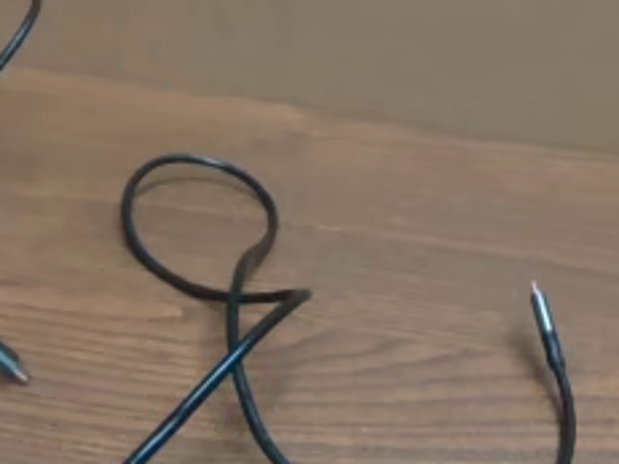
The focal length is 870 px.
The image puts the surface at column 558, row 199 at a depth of fifty-four centimetres.
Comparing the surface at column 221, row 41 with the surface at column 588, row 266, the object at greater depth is the surface at column 221, row 41.
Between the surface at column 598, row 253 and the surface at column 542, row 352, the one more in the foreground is the surface at column 542, row 352.
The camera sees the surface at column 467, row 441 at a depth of thirty-five centimetres.
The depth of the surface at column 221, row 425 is thirty-four centimetres.
